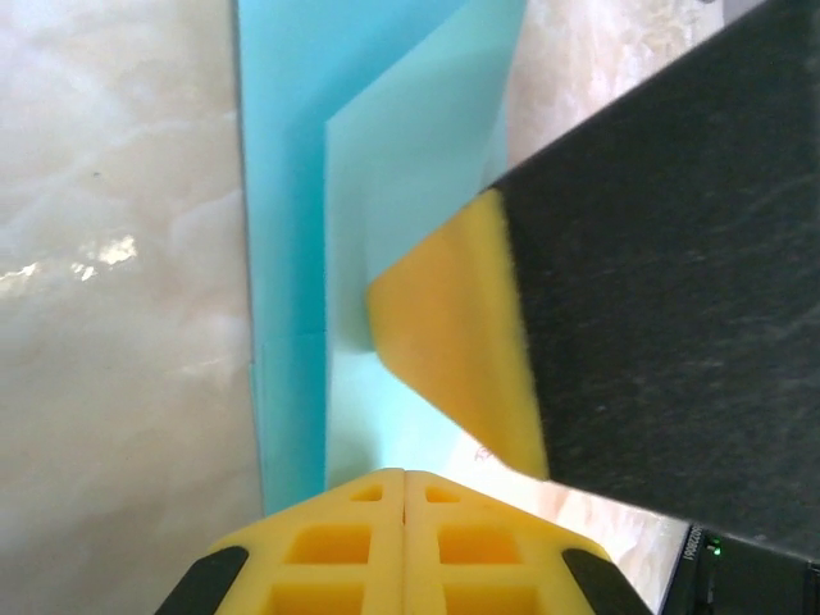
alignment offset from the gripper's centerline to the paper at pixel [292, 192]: left: 22 mm / up: 50 mm
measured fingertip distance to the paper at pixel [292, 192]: 61 mm
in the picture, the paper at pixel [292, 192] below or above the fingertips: above
